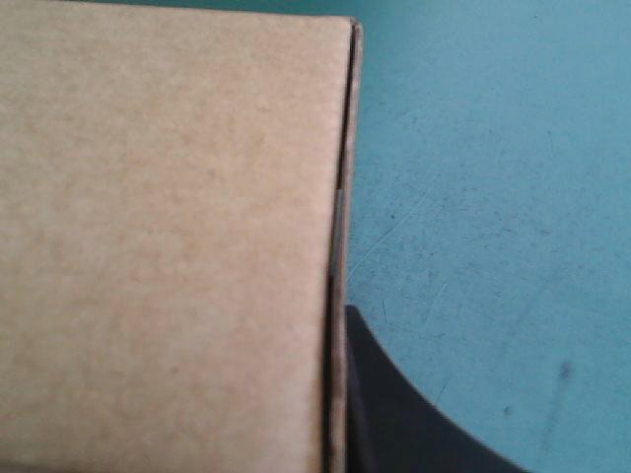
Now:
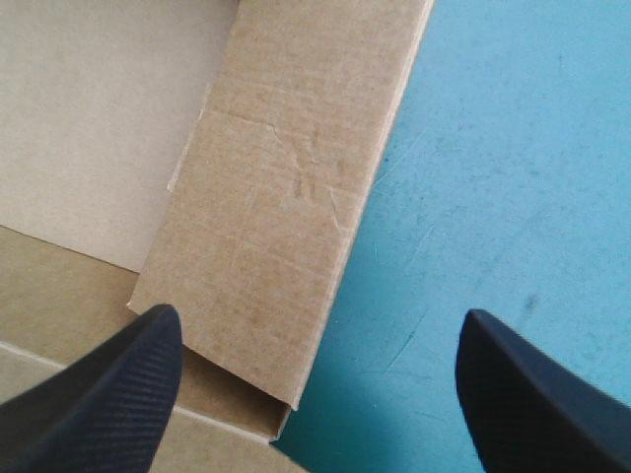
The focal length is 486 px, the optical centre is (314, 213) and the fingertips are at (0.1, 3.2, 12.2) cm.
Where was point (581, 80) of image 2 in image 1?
[572, 152]
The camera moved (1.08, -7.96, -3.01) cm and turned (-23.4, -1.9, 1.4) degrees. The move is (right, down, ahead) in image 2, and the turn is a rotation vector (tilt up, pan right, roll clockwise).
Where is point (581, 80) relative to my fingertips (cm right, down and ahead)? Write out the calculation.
Same point in image 1: (572, 152)
Lens distortion: small
Without the rotation = (572, 152) rotated by (23.4, 1.9, -1.4) degrees = (632, -86)
Disparity in y = -86 - 80 = -166 px
Pixels from centre = -86 - 213 = -299 px
Depth = (focal length · move down - pixels from centre · move ahead) / disparity = (486 · (-7.96) - (-299) · (-3.01)) / (-166) = (-3868.56 - 899.99) / (-166) = -4768.55 / (-166) = 28.7 cm
Right of the camera ≈ 15.6 cm
Down from the camera ≈ -7.8 cm
Offset = (right, down, depth) - fingertips = (15.6, -7.8, 28.7) - (0.1, 3.2, 12.2) = (15.5, -11.0, 16.5) cm
Between the fingers? no
